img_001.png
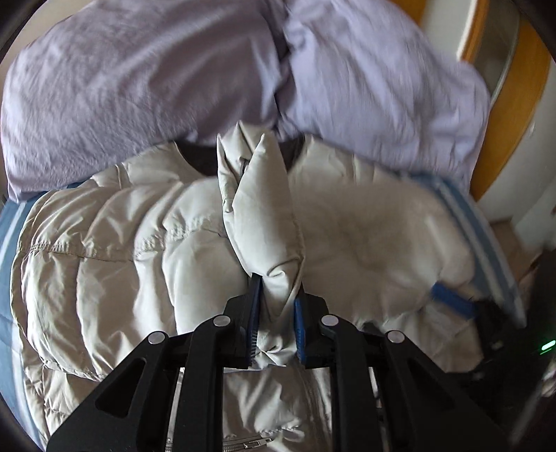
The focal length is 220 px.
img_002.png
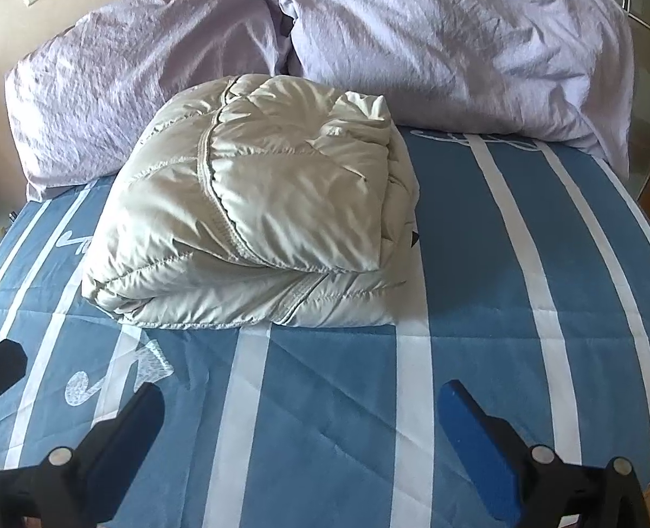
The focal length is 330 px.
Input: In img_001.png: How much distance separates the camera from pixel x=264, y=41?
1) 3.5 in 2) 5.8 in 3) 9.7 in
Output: 3)
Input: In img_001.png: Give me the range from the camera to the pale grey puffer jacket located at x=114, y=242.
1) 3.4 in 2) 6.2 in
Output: 2)
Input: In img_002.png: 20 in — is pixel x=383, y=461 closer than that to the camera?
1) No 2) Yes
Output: 2)
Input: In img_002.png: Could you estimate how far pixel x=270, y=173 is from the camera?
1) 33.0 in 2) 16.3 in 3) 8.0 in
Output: 3)
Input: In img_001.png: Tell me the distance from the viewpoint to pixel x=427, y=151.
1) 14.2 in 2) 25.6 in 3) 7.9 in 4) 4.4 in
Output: 1)
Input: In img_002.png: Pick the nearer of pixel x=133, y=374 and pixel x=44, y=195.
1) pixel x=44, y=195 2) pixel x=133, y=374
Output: 2)
